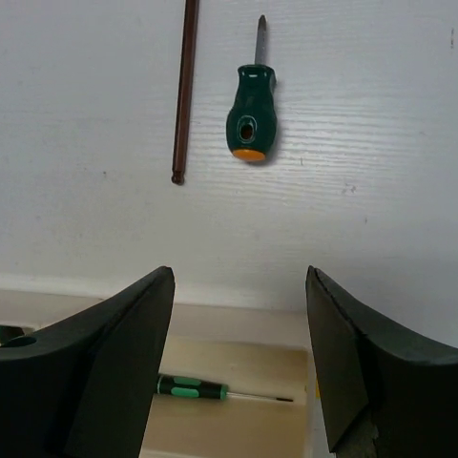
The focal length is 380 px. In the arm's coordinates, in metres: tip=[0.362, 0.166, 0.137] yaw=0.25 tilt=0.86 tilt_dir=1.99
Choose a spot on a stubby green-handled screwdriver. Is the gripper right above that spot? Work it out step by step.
Stubby green-handled screwdriver: at (251, 118)
Spot straight below the gripper: (279, 251)
Offset right in the image ≈ -0.014 m
Offset up in the image ≈ 0.086 m
Image right, in the arm's axes = (cos(yaw), sin(yaw)) = (cos(0.25), sin(0.25)) = (0.969, 0.247)
Image up, in the arm's axes = (-sin(yaw), cos(yaw)) = (-0.247, 0.969)
Move = offset right · image right + offset up · image up = -0.014 · (0.969, 0.247) + 0.086 · (-0.247, 0.969) = (-0.035, 0.080) m
New position = tip + move = (0.362, 0.166) + (-0.035, 0.080) = (0.327, 0.246) m
Length of the move = √((-0.035)² + 0.080²) = 0.087 m
Lined up (within 0.02 m)? 0.087 ≥ 0.02, so no
